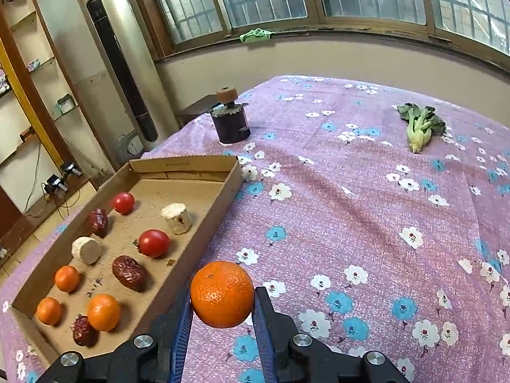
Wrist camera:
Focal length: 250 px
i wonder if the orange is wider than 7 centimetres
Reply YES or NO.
NO

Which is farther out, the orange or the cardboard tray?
cardboard tray

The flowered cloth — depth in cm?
22.5

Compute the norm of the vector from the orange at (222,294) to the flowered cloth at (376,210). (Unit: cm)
20.8

